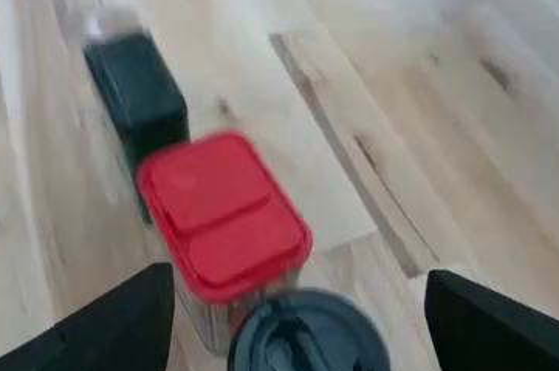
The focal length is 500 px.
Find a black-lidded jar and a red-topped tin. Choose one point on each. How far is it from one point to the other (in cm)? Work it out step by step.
Black-lidded jar: pixel (307, 364), depth ≈ 13.3 cm
Red-topped tin: pixel (231, 224), depth ≈ 18.1 cm
Gap across the image ≈ 4.2 cm
Depth gap = 18.1 − 13.3 = 4.8 cm
Straight-line distance = √(gap across the image² + depth gap²) = √(4.2² + 4.8²) = 6.4 cm
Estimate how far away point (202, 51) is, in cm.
34.3
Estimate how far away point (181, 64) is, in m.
0.336
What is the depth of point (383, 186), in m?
0.290
